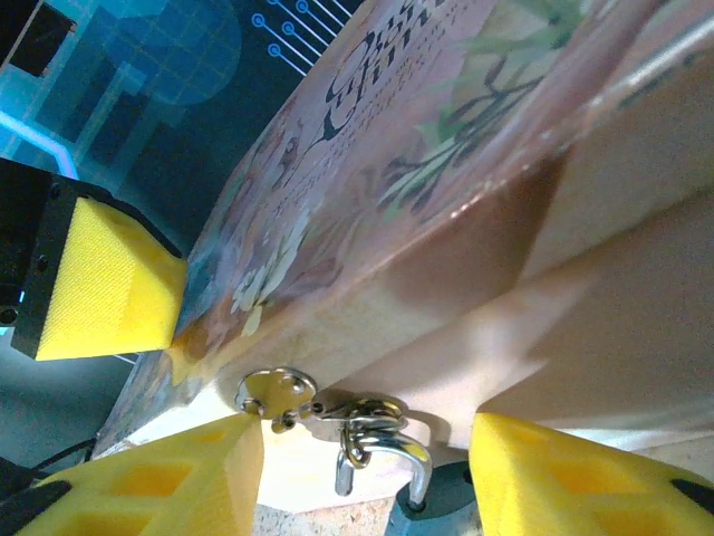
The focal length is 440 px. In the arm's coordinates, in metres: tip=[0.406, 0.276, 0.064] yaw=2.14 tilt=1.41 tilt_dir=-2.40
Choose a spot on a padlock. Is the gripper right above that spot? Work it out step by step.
Padlock: pixel (437, 509)
Spot straight below the gripper: (365, 434)
Error right in the image: about -0.012 m, ignoring height (the point only appears right of the landing spot because of the viewpoint)
Error up in the image: about -0.003 m
Image right, in the arm's axes = (cos(yaw), sin(yaw)) = (cos(2.14), sin(2.14)) = (-0.539, 0.842)
Image up, in the arm's axes = (-sin(yaw), cos(yaw)) = (-0.842, -0.539)
Move = error right * image right + error up * image up = -0.012 * (-0.539, 0.842) + (-0.003) * (-0.842, -0.539) = (0.009, -0.008) m
Target = tip + move = (0.406, 0.276) + (0.009, -0.008) = (0.415, 0.268) m
Distance to move = sqrt(0.009^2 + (-0.008)^2) = 0.012 m
Lined up (within 0.02 m)? 0.012 < 0.02, so yes
